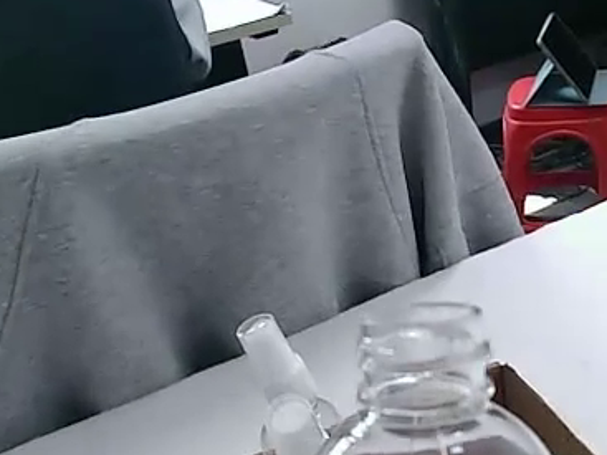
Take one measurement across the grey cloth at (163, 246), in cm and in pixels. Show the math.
Real span ≈ 18.9 cm
Endpoints: (113, 116), (210, 365)
Span in the image = sqrt((210 - 113)^2 + (365 - 116)^2) = 267 px
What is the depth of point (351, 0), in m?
2.169
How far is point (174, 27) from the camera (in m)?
0.800
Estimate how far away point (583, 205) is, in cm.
177.8
